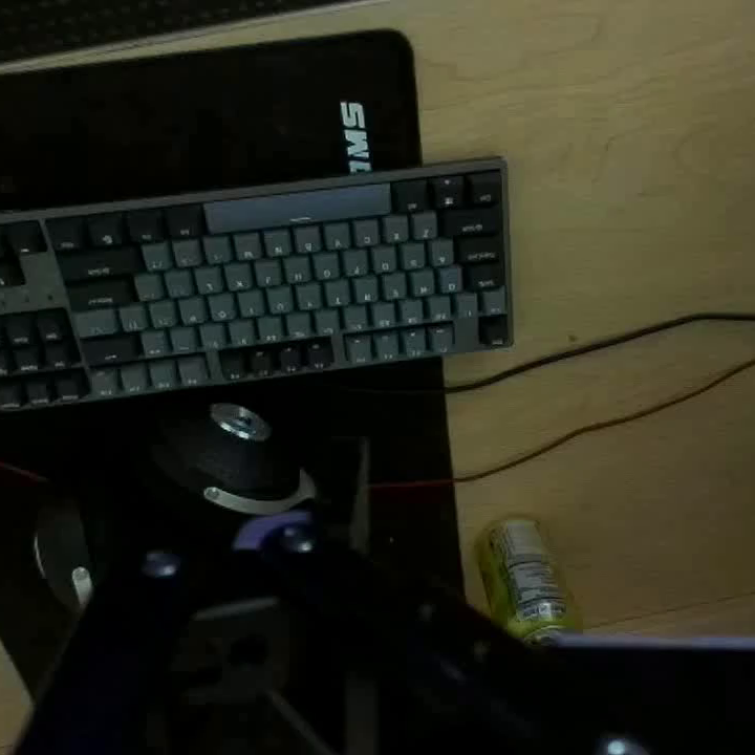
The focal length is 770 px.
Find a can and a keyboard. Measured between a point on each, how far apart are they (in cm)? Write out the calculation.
Can: at (531, 601), depth ≈ 57.8 cm
Keyboard: at (134, 297), depth ≈ 49.6 cm
Gap across the image ≈ 34.4 cm
Depth gap = 57.8 − 49.6 = 8.2 cm
Straight-line distance = √(gap across the image² + depth gap²) = √(34.4² + 8.2²) = 35.4 cm
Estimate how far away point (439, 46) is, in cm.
47.4
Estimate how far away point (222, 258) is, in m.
0.491
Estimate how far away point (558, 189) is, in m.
0.526
